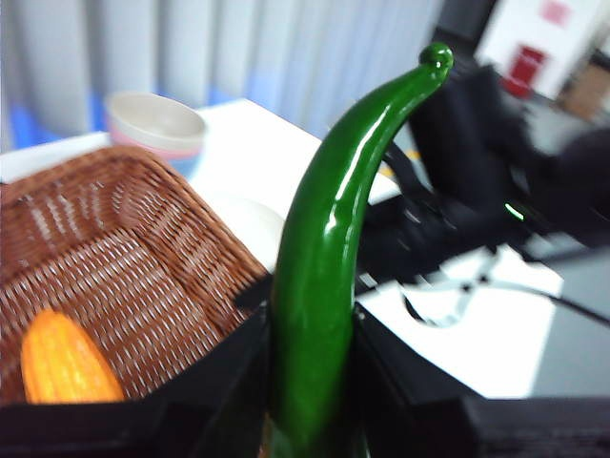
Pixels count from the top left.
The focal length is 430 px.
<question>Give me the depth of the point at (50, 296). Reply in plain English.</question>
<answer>It's about 336 millimeters away.</answer>
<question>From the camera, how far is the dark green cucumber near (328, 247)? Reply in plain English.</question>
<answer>Approximately 106 millimeters.</answer>
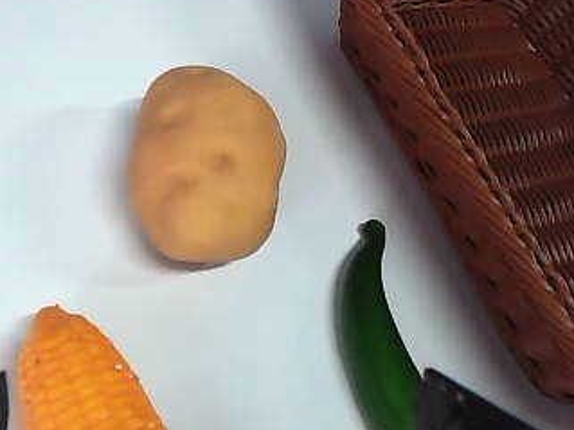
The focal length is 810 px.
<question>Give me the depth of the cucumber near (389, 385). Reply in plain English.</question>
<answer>It's about 334 millimeters away.</answer>
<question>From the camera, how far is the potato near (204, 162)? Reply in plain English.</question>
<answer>Approximately 306 millimeters.</answer>
